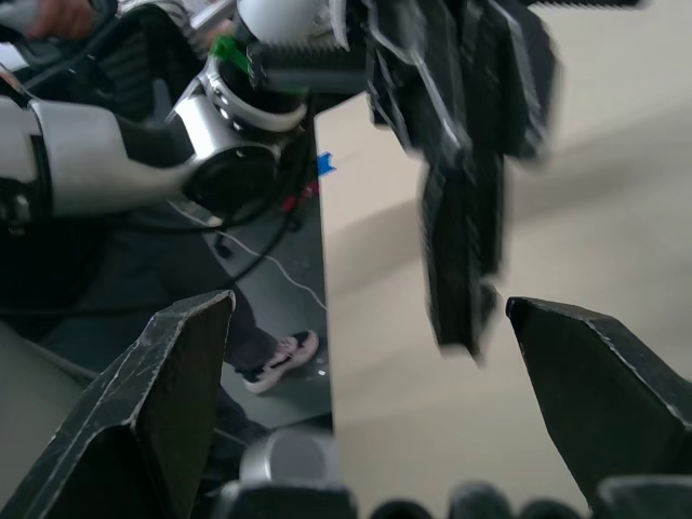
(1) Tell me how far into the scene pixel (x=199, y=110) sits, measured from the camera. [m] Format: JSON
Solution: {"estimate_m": 0.269}
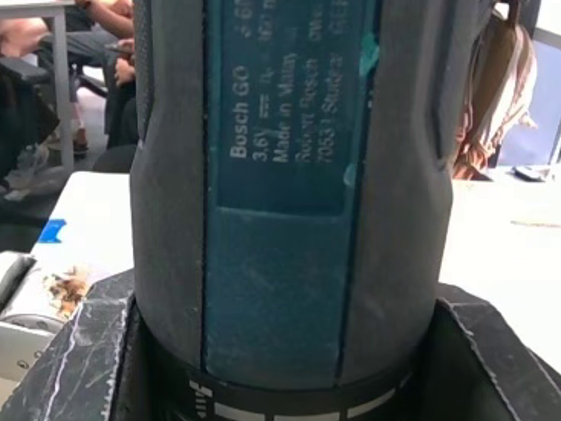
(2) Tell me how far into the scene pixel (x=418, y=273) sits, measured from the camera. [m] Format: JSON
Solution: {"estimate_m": 0.068}
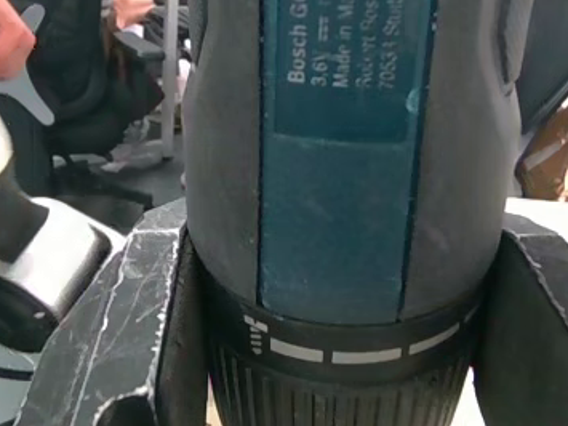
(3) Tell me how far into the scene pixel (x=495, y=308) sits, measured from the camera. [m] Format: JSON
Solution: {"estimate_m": 0.080}
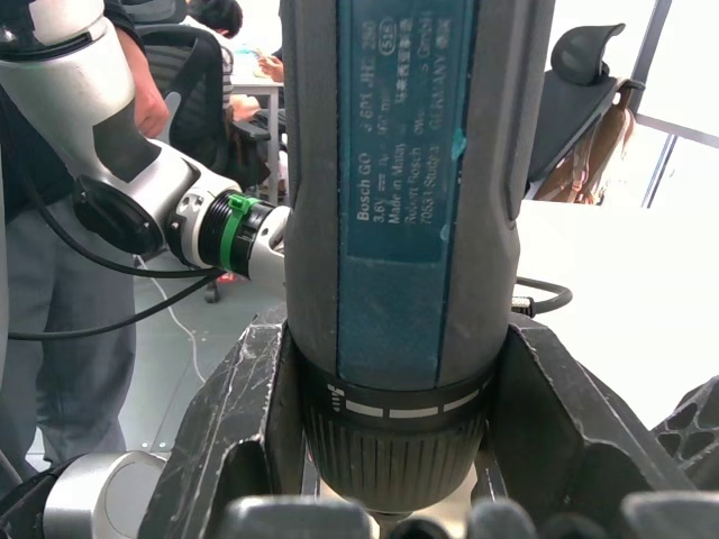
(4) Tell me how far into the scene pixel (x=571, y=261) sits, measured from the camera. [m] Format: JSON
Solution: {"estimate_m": 0.462}
